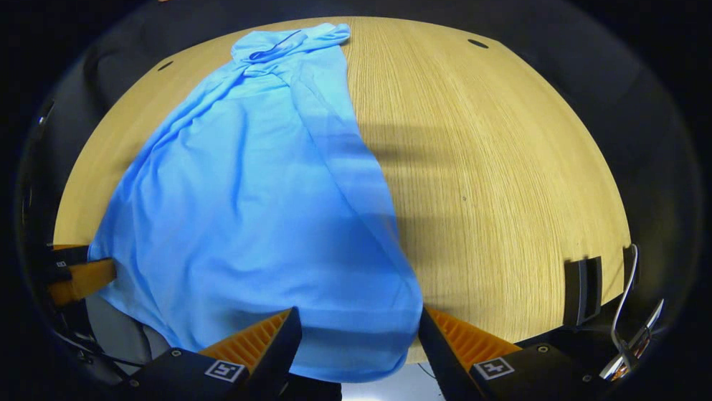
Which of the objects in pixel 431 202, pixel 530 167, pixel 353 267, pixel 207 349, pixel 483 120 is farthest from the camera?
pixel 483 120

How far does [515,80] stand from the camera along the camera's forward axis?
280mm

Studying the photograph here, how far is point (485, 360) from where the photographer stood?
0.065m

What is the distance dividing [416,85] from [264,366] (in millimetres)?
307

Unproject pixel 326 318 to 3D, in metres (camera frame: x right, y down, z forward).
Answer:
(-0.018, 0.079, 0.121)

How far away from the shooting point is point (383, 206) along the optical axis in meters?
0.150

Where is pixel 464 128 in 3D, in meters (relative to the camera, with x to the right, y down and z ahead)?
(0.108, -0.084, 0.202)

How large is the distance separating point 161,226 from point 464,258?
0.239 m

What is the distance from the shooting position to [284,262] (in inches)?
5.29

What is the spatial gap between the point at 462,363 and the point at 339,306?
80 millimetres

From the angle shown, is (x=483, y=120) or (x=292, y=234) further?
(x=483, y=120)

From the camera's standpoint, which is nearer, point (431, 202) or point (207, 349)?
point (207, 349)

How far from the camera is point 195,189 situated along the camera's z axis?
0.156 m

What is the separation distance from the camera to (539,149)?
199 mm

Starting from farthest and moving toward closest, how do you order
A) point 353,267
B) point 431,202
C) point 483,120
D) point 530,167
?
point 483,120
point 530,167
point 431,202
point 353,267

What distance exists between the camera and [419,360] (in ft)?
0.376

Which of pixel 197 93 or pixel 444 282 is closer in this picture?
pixel 444 282

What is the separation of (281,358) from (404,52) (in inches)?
16.51

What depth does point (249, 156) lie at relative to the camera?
172 mm

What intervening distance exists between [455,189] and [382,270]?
0.091 meters

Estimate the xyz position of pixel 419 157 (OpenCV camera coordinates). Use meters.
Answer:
(0.051, -0.040, 0.181)

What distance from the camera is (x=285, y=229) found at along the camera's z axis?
145 millimetres

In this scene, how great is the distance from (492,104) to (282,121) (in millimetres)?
246
